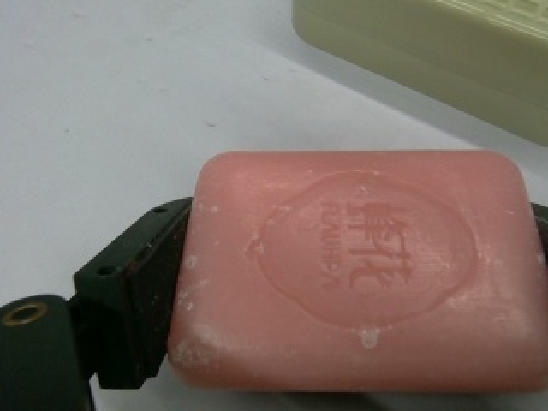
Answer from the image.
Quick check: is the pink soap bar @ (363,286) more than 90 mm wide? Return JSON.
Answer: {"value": false}
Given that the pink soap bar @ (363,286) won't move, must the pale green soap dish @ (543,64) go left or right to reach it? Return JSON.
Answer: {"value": "left"}
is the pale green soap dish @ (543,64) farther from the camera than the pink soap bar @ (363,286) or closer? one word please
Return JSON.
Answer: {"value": "farther"}
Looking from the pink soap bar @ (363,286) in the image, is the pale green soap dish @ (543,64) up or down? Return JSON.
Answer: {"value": "up"}
